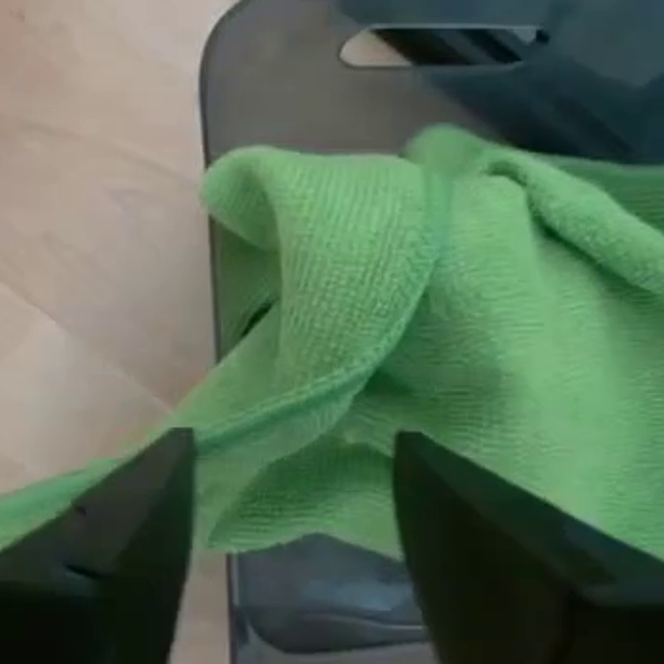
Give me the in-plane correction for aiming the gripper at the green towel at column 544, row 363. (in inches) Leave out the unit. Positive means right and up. +2.4, +0.0
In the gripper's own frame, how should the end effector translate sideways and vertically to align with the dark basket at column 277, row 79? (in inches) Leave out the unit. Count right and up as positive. +0.1, +2.7
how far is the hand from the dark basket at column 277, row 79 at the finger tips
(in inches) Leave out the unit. 6.4
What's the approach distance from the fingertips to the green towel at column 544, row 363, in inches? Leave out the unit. 1.5
